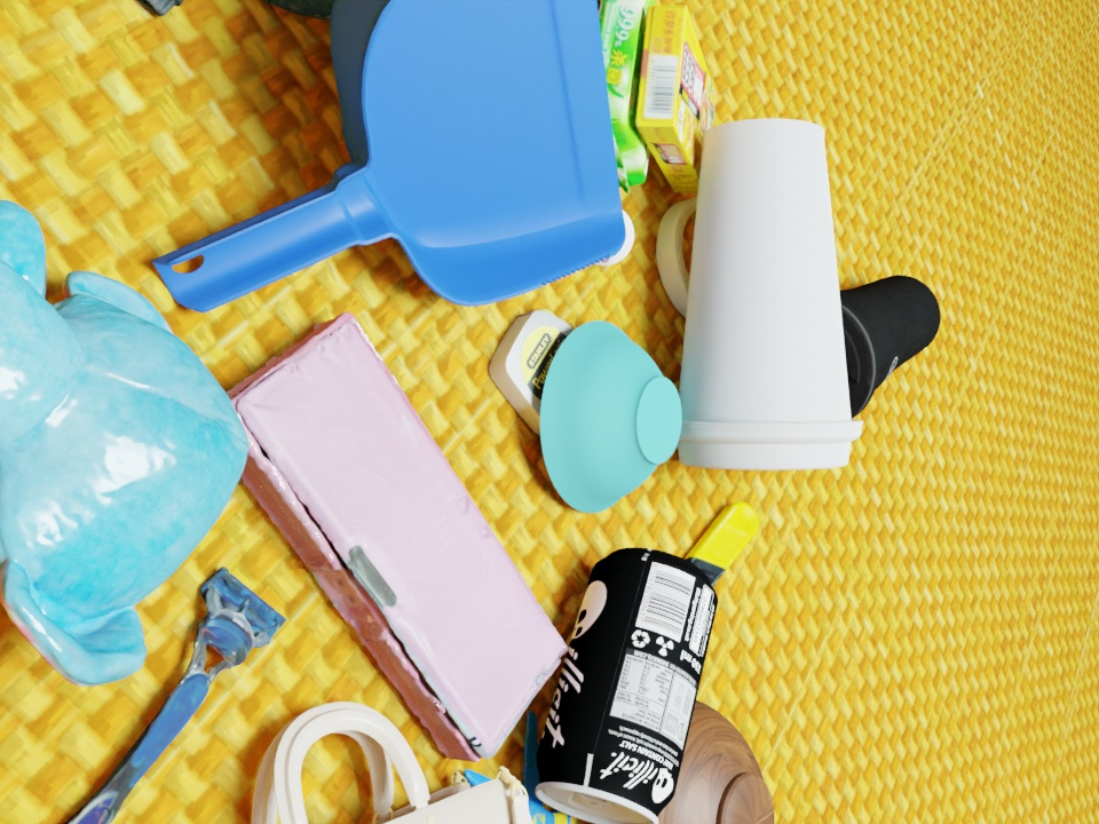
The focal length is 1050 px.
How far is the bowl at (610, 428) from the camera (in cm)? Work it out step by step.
Edges: (603, 321), (603, 511)
Physical span across the line of sight ≈ 11.8 cm
Apparent span = 511 - 321 = 190 px
Depth = focal length * physical span / apparent span = 1050 * 11.8 / 190 = 65.2 cm
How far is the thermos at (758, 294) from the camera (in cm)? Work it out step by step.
Edges: (742, 119), (780, 470)
Physical span across the line of sight ≈ 23.8 cm
Apparent span = sqrt((780 - 742)^2 + (470 - 119)^2) = 353 px
Depth = focal length * physical span / apparent span = 1050 * 23.8 / 353 = 70.8 cm
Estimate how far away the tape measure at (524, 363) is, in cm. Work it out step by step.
Edges: (551, 311), (518, 414)
Physical span across the line of sight ≈ 6.6 cm
Apparent span = sqrt((551 - 518)^2 + (414 - 311)^2) = 108 px
Depth = focal length * physical span / apparent span = 1050 * 6.6 / 108 = 64.2 cm
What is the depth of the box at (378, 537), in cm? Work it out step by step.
Edges: (273, 358), (514, 727)
Physical span across the line of sight ≈ 22.7 cm
Apparent span = sqrt((514 - 273)^2 + (727 - 358)^2) = 441 px
Depth = focal length * physical span / apparent span = 1050 * 22.7 / 441 = 54.0 cm
